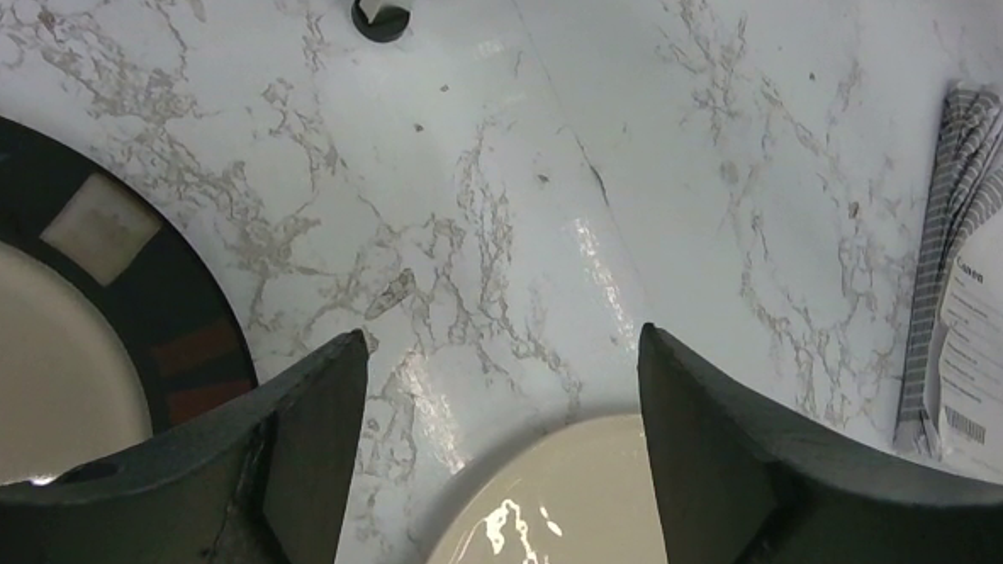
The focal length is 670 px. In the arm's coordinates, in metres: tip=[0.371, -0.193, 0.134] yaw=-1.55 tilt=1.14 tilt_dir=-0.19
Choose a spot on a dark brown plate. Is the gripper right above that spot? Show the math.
Dark brown plate: at (107, 262)
Going straight down, the gripper lands at: (378, 374)
Offset right in the picture ≈ -0.093 m
Offset up in the picture ≈ 0.032 m
Picture right, in the arm's axes = (cos(yaw), sin(yaw)) = (cos(-1.55), sin(-1.55)) = (0.021, -1.000)
Picture up, in the arm's axes = (-sin(yaw), cos(yaw)) = (1.000, 0.021)
Move = offset right × picture right + offset up × picture up = -0.093 × (0.021, -1.000) + 0.032 × (1.000, 0.021) = (0.030, 0.094) m
Target = tip + move = (0.371, -0.193) + (0.030, 0.094) = (0.401, -0.099) m
Length of the move = √(0.030² + 0.094²) = 0.099 m
Lined up (within 0.02 m)? 0.099 ≥ 0.02, so no
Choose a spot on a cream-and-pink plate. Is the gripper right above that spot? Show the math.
Cream-and-pink plate: at (582, 534)
Going straight down, the gripper lands at: (378, 374)
Offset right in the picture ≈ 0.089 m
Offset up in the picture ≈ -0.066 m
Picture right, in the arm's axes = (cos(yaw), sin(yaw)) = (cos(-1.55), sin(-1.55)) = (0.021, -1.000)
Picture up, in the arm's axes = (-sin(yaw), cos(yaw)) = (1.000, 0.021)
Move = offset right × picture right + offset up × picture up = 0.089 × (0.021, -1.000) + (-0.066) × (1.000, 0.021) = (-0.064, -0.090) m
Target = tip + move = (0.371, -0.193) + (-0.064, -0.090) = (0.307, -0.283) m
Length of the move = √((-0.064)² + (-0.090)²) = 0.110 m
Lined up (within 0.02 m)? 0.110 ≥ 0.02, so no
